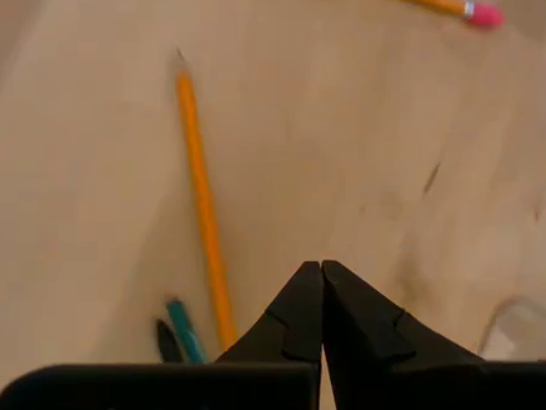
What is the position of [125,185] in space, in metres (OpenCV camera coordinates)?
(-0.078, -0.010, 0.216)

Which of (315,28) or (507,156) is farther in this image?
(507,156)

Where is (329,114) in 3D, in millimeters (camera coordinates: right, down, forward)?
(34, -54, 244)

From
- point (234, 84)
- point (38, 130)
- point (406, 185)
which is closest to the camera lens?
point (38, 130)

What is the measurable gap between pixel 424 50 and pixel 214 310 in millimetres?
208

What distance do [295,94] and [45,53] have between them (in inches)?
5.23

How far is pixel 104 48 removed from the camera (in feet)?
0.700

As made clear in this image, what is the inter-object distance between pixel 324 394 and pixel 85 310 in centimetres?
14.5

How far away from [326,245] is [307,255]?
0.043 ft

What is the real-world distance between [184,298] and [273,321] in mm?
164

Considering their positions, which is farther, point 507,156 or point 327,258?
point 507,156

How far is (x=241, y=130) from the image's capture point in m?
0.231

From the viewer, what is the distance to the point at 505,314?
0.274 meters

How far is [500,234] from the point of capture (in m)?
0.274

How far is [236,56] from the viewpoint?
0.230 m

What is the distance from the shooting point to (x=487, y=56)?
272 mm

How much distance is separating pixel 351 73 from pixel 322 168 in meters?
0.062

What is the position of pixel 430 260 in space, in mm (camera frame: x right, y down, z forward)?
(103, 36, 260)

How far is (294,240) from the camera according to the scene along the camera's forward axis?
0.238 meters

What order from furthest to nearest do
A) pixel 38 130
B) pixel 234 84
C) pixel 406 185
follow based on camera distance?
1. pixel 406 185
2. pixel 234 84
3. pixel 38 130

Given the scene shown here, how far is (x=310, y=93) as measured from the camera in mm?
241

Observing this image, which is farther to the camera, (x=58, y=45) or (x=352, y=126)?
(x=352, y=126)

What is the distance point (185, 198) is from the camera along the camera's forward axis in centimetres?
22.3
